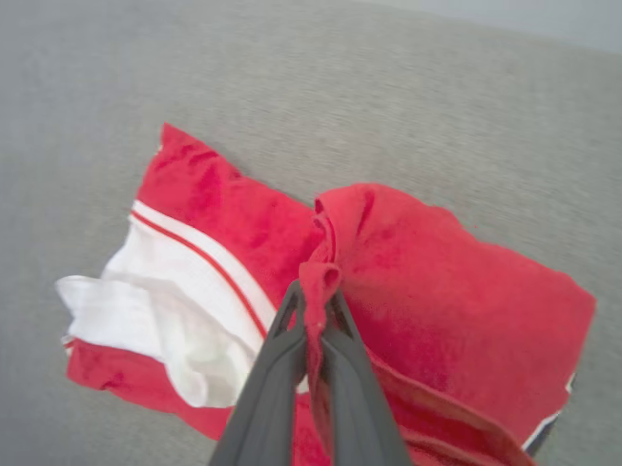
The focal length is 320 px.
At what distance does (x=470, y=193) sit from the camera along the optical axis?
215 mm

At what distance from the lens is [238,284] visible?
0.582 feet

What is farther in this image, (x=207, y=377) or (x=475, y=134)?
(x=475, y=134)

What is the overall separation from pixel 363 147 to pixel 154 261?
161mm

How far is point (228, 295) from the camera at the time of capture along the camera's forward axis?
6.94 inches

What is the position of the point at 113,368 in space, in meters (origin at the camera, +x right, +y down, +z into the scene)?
(-0.123, 0.084, 0.195)

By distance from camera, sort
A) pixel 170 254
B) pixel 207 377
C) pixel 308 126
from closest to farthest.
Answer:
pixel 207 377
pixel 170 254
pixel 308 126

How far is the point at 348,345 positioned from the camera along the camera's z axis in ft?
0.24

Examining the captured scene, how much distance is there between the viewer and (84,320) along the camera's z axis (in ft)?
0.59

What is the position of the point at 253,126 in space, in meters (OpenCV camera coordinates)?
(-0.046, -0.084, 0.251)

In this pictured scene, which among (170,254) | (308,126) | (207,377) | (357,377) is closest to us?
(357,377)

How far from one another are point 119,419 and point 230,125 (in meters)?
0.22

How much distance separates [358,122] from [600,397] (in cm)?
22.7

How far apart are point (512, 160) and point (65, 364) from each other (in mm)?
346

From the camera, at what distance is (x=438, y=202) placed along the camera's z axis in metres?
0.21

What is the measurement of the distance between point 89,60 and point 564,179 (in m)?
0.43

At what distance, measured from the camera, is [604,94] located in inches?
9.43

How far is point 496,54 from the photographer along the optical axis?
0.858 ft

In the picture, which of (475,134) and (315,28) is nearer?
(475,134)

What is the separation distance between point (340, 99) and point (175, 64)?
0.522 feet

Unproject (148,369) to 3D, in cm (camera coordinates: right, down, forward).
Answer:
(-9.8, 8.3, 19.2)

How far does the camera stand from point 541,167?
0.22 m
